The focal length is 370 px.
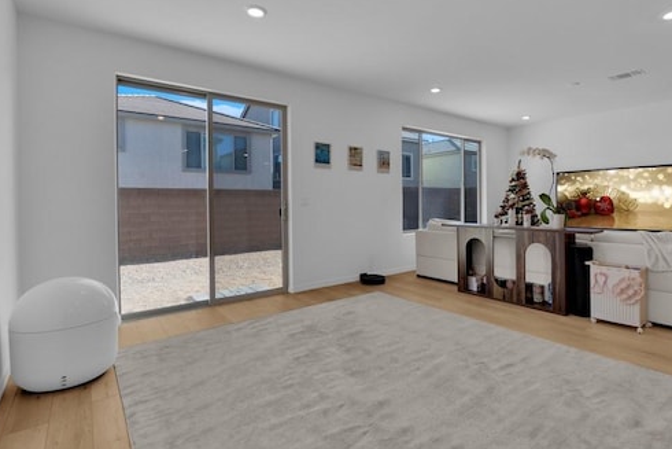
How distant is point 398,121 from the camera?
570 centimetres

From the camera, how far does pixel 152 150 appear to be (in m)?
3.95

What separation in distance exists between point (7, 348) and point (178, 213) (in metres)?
1.70

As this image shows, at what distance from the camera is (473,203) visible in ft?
23.3

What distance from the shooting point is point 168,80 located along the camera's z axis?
3866 millimetres

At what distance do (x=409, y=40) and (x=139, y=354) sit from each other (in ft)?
11.6

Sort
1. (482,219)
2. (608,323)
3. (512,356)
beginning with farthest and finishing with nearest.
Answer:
(482,219), (608,323), (512,356)

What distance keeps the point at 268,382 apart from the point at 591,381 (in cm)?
199

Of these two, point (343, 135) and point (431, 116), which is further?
point (431, 116)

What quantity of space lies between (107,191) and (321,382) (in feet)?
8.78

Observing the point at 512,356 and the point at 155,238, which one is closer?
the point at 512,356

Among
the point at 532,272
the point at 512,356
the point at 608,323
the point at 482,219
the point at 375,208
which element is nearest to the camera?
the point at 512,356

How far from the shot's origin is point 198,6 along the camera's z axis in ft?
9.81

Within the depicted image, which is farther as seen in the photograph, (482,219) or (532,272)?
(482,219)

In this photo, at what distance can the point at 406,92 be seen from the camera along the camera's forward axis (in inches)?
203

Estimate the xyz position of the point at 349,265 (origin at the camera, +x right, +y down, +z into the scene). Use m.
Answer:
(0.22, 0.57, 5.26)

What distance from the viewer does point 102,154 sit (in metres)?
3.61

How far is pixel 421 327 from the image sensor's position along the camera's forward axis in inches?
127

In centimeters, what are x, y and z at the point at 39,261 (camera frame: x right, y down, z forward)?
(-243, 29, 340)

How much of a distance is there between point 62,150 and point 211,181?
4.17ft

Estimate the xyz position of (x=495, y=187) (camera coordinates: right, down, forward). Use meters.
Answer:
(3.29, -0.76, 7.18)

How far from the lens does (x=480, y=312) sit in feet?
11.9

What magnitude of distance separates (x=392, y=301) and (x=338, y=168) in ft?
6.52
